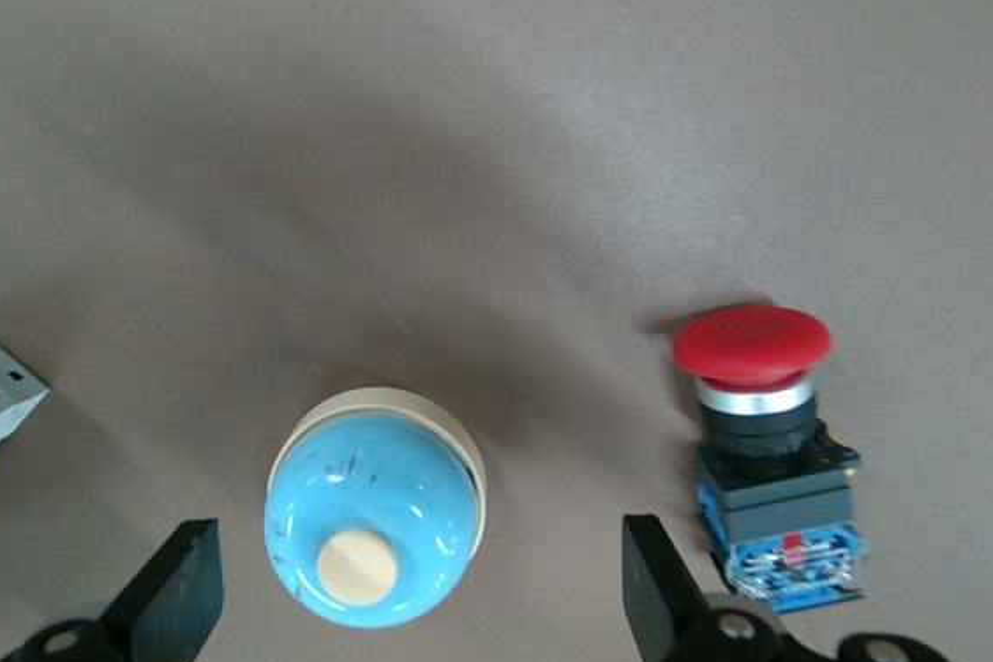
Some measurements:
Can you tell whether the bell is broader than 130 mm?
no
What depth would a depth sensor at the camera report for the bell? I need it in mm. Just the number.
168
